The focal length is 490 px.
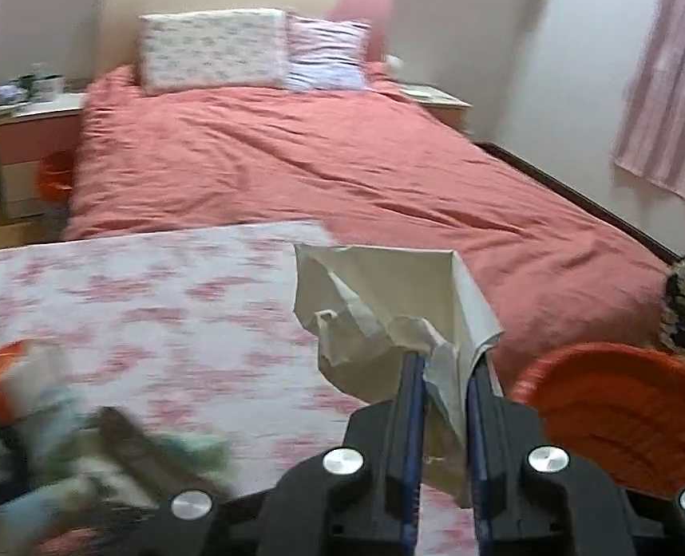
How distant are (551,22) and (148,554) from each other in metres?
3.393

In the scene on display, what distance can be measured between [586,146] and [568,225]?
168.9cm

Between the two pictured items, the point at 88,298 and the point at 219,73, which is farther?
the point at 219,73

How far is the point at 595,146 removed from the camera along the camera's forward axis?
258.6 centimetres

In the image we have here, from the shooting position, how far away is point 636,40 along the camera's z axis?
7.145ft

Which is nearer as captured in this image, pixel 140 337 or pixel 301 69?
pixel 140 337

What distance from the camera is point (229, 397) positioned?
13.66 inches

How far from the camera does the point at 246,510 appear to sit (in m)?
0.076

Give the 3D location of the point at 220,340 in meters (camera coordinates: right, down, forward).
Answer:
(-0.102, 0.051, 0.398)

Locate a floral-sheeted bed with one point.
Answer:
(146, 288)

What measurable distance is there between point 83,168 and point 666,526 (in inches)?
62.00

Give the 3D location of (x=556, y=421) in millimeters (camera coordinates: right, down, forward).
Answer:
(225, 159, 478)

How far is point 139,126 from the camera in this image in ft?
4.955

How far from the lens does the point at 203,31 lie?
1.905 meters

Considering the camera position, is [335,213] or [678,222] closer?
[335,213]

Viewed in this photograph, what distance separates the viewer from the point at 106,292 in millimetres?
422

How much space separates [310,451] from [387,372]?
214mm

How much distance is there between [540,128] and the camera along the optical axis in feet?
9.585
